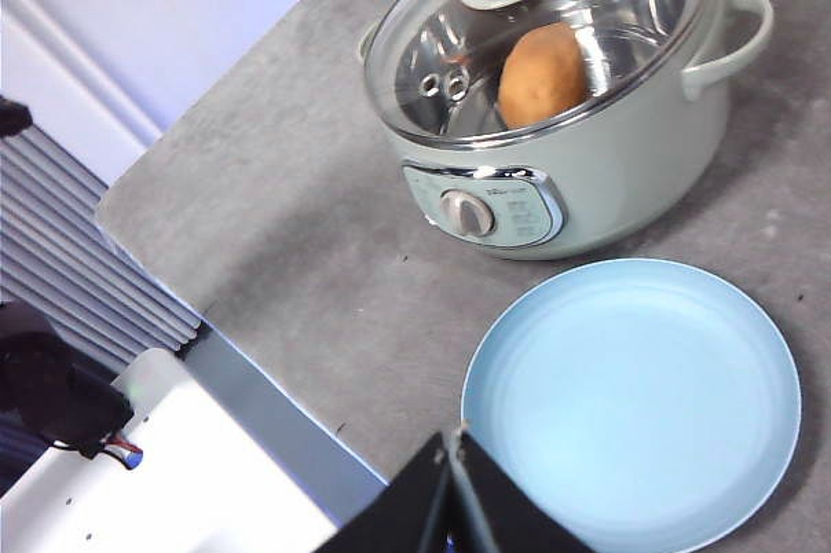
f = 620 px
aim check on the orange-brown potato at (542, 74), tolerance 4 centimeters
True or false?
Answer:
False.
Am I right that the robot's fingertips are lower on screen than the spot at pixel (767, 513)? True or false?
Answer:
False.
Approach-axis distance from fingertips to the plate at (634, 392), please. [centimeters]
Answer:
23.8
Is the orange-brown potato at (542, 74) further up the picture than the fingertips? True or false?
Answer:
True.
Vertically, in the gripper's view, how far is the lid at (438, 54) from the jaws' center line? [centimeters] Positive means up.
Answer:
9.7
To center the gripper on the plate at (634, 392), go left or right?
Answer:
right
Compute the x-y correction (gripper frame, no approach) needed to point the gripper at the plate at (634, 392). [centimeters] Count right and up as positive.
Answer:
[11.7, -10.9]
